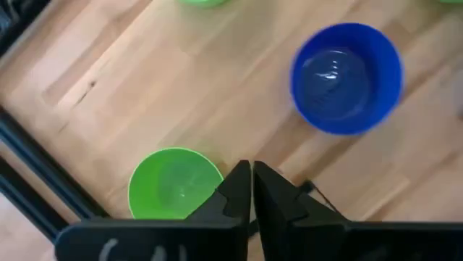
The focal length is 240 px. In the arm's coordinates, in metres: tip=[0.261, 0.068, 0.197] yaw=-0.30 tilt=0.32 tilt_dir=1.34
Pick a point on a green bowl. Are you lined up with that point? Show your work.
Green bowl: at (173, 184)
Where the gripper would land: (245, 143)
Gap right in the image ≈ -0.096 m
Gap up in the image ≈ -0.056 m
Image right, in the arm's axes = (cos(yaw), sin(yaw)) = (cos(-0.30), sin(-0.30)) = (0.955, -0.296)
Image up, in the arm's axes = (-sin(yaw), cos(yaw)) = (0.296, 0.955)
Move = gap right × image right + gap up × image up = -0.096 × (0.955, -0.296) + (-0.056) × (0.296, 0.955) = (-0.108, -0.025) m
Goal = tip + move = (0.261, 0.068) + (-0.108, -0.025) = (0.153, 0.043) m
Distance to move = √((-0.108)² + (-0.025)²) = 0.111 m
Lined up (within 0.02 m)? 0.111 ≥ 0.02, so no
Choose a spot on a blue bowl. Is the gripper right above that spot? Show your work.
Blue bowl: at (346, 78)
Where the gripper would land: (245, 143)
Gap right in the image ≈ 0.128 m
Gap up in the image ≈ 0.081 m
Image right, in the arm's axes = (cos(yaw), sin(yaw)) = (cos(-0.30), sin(-0.30)) = (0.955, -0.296)
Image up, in the arm's axes = (-sin(yaw), cos(yaw)) = (0.296, 0.955)
Move = gap right × image right + gap up × image up = 0.128 × (0.955, -0.296) + 0.081 × (0.296, 0.955) = (0.146, 0.039) m
Goal = tip + move = (0.261, 0.068) + (0.146, 0.039) = (0.407, 0.107) m
Distance to move = √(0.146² + 0.039²) = 0.151 m
Lined up (within 0.02 m)? 0.151 ≥ 0.02, so no
